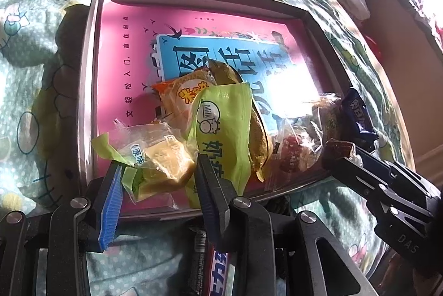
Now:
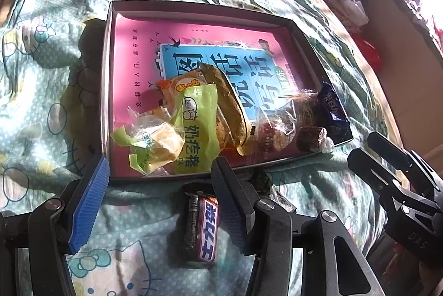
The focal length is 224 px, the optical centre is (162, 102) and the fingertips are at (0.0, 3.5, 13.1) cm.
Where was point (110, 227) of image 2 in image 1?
[97, 272]
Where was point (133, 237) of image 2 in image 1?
[125, 287]
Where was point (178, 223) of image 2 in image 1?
[181, 265]
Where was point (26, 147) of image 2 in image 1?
out of view
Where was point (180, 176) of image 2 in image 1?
[188, 212]
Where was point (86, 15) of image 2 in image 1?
[67, 1]
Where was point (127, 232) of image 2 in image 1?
[118, 282]
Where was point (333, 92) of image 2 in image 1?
[360, 98]
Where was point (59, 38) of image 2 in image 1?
[32, 29]
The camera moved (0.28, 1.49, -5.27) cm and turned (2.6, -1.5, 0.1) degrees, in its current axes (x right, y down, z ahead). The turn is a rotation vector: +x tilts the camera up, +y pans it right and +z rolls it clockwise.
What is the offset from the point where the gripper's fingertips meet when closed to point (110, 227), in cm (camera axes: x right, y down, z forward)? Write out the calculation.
In image 1: (97, 272)
Lens distortion: too large to triangulate
Depth by eye: about 16.1 cm
Right of the camera: about -4.2 cm
Down from the camera: about 10.2 cm
From the fingertips = (right, down, depth) - fingertips = (-4.2, 10.2, 16.1) - (0.0, 3.5, 13.1) = (-4.2, 6.7, 3.0) cm
Between the fingers? no
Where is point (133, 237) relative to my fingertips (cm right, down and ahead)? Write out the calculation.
In image 1: (125, 287)
Lens distortion: too large to triangulate
Depth by eye: about 15.3 cm
Right of the camera: about -2.3 cm
Down from the camera: about 10.6 cm
From the fingertips = (right, down, depth) - fingertips = (-2.3, 10.6, 15.3) - (0.0, 3.5, 13.1) = (-2.3, 7.1, 2.2) cm
Between the fingers? no
